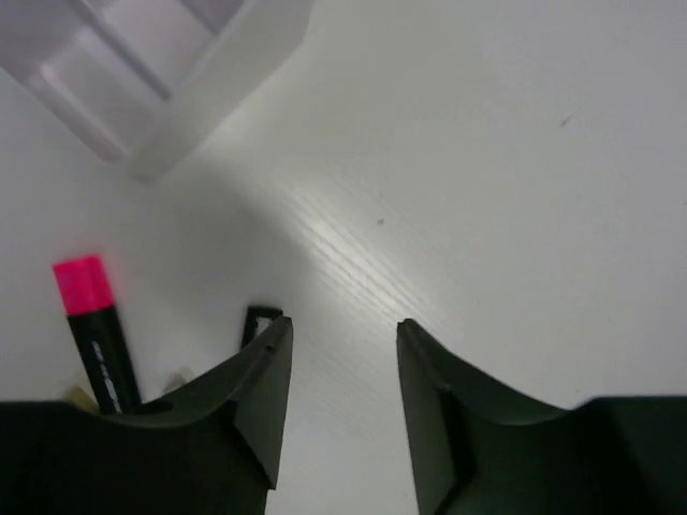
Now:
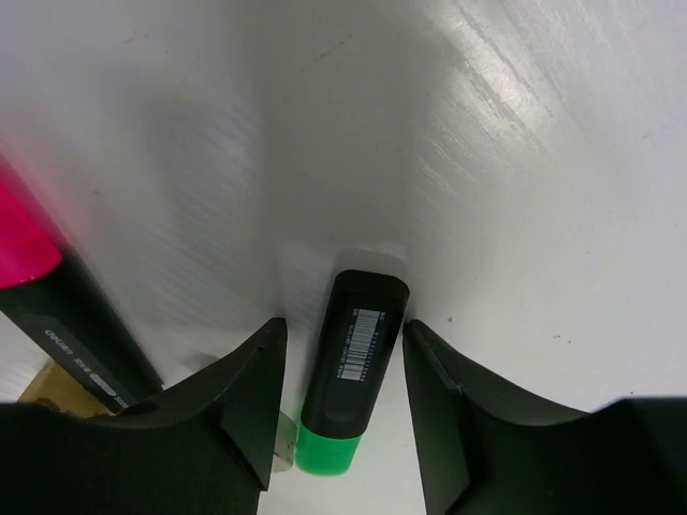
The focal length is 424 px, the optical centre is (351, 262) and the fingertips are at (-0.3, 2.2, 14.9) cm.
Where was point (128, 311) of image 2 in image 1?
[133, 343]
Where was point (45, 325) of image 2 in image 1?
[94, 339]
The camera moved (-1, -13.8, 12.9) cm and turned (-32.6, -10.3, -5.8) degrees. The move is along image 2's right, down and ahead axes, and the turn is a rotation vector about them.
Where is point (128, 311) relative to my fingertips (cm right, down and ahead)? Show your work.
In image 1: (133, 343)
Lens distortion: small
With the camera's turn undone = (133, 343) rotated by (32.6, 10.3, 5.8) degrees = (218, 76)
Disparity in y = 76 - 311 = -235 px
Pixels from centre = 76 - 262 = -186 px
Depth = (focal length * move down - pixels from centre * move ahead) / disparity = (424 * (-13.8) - (-186) * 12.9) / (-235) = (-5851.2 - (-2399.4)) / (-235) = -3451.8 / (-235) = 14.7 cm
Right of the camera = (x - centre x) * depth / focal length = (128 - 351) * 14.7 / 424 = -7.7 cm
Down from the camera = (y - centre y) * depth / focal length = (311 - 262) * 14.7 / 424 = 1.7 cm
From the fingertips = (right, down, depth) - fingertips = (-7.7, 1.7, 14.7) - (-0.3, 2.2, 14.9) = (-7.4, -0.5, -0.2) cm
Is that point where the fingertips would close? no
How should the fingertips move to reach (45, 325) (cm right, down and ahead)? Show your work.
In image 1: (94, 339)
Lens distortion: small
With the camera's turn undone = (94, 339) rotated by (32.6, 10.3, 5.8) degrees = (181, 69)
Disparity in y = 69 - 325 = -256 px
Pixels from centre = 69 - 262 = -193 px
Depth = (focal length * move down - pixels from centre * move ahead) / disparity = (424 * (-13.8) - (-193) * 12.9) / (-256) = (-5851.2 - (-2489.7)) / (-256) = -3361.5 / (-256) = 13.1 cm
Right of the camera ≈ -9.6 cm
Down from the camera ≈ 2.0 cm
From the fingertips = (right, down, depth) - fingertips = (-9.6, 2.0, 13.1) - (-0.3, 2.2, 14.9) = (-9.3, -0.2, -1.8) cm
Is that point where the fingertips would close? no
